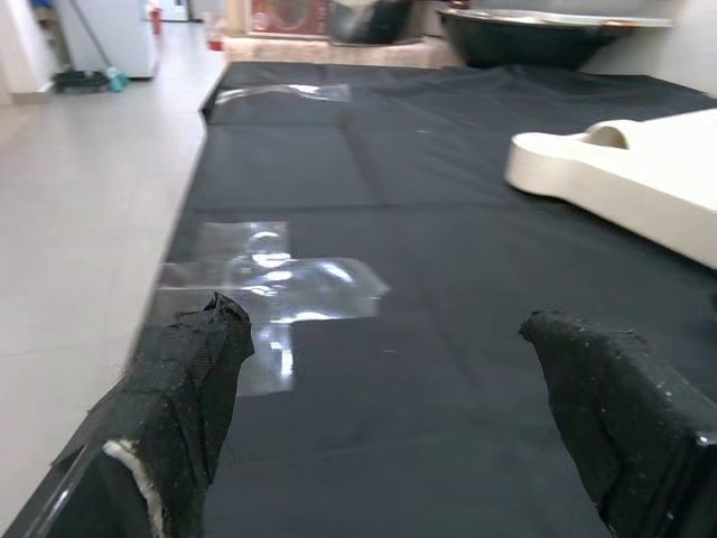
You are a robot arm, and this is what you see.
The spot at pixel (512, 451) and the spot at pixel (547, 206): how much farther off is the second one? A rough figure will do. 18 cm
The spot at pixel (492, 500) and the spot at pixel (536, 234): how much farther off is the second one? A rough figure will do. 16 cm
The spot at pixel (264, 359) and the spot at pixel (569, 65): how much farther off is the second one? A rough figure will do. 64 cm
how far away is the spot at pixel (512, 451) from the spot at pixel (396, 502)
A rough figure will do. 5 cm
